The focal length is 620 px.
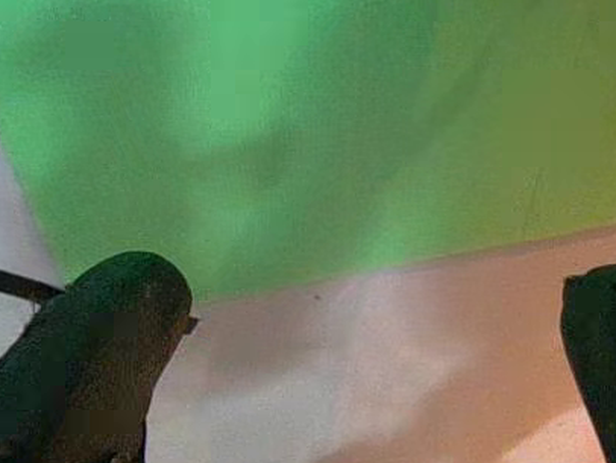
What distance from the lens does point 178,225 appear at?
331 mm

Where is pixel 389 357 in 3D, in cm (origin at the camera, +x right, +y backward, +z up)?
(6.4, -48.8, -10.0)

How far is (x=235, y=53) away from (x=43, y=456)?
235mm

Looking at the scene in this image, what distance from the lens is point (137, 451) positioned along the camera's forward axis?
8.4cm

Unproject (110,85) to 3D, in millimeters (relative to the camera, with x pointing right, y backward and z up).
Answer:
(-85, -268, 62)

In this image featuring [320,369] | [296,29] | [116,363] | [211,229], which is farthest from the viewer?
[320,369]

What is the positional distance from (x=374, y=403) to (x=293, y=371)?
0.109 meters

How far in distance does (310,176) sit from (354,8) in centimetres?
9.2

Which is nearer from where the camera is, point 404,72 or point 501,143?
point 404,72

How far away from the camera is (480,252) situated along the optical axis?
0.418 metres

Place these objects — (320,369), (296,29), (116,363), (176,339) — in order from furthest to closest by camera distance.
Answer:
1. (320,369)
2. (296,29)
3. (176,339)
4. (116,363)

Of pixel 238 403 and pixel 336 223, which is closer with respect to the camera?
pixel 336 223

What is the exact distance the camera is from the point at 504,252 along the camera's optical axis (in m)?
0.425

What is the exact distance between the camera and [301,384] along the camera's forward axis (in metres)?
0.483

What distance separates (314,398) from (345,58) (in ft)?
0.997

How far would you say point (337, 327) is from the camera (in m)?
0.439

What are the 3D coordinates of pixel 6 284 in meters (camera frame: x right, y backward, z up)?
(-0.159, -0.329, -0.028)

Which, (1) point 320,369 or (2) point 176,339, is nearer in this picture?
(2) point 176,339

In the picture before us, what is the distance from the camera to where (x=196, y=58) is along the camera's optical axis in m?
0.270

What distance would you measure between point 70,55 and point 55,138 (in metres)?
0.042

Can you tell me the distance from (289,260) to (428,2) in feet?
0.543

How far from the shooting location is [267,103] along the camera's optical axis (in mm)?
295

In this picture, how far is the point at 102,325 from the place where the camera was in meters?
0.077
